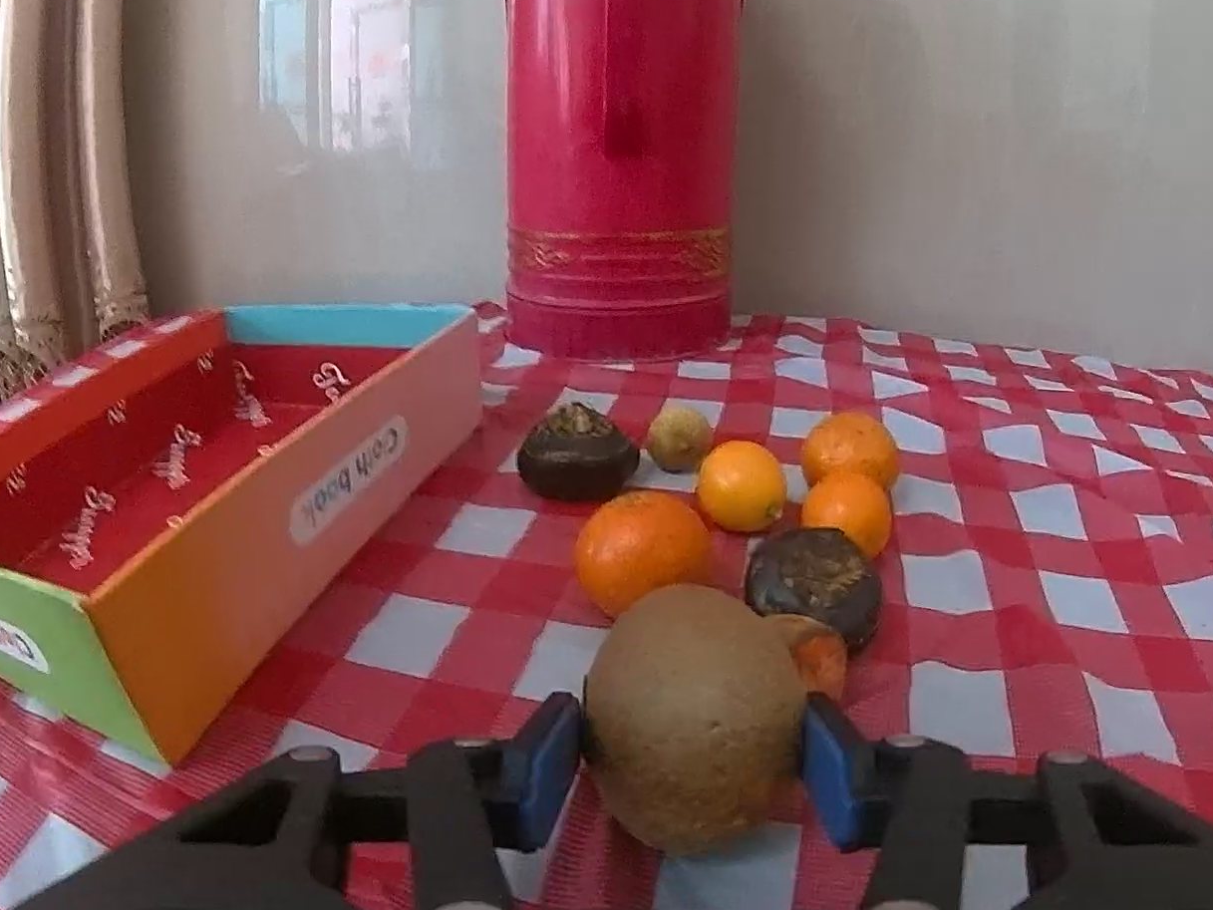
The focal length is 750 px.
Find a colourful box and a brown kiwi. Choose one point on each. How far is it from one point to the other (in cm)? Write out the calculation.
Colourful box: at (240, 576), depth ≈ 18.3 cm
Brown kiwi: at (694, 714), depth ≈ 12.1 cm
Gap in the image plane ≈ 12.9 cm
Depth gap = 18.3 − 12.1 = 6.2 cm
Straight-line distance = √(gap in the image plane² + depth gap²) = √(12.9² + 6.2²) = 14.3 cm
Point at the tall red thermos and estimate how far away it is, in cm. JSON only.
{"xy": [618, 107], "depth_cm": 33.7}
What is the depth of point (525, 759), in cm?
9.9
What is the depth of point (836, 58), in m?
0.447
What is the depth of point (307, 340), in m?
0.343
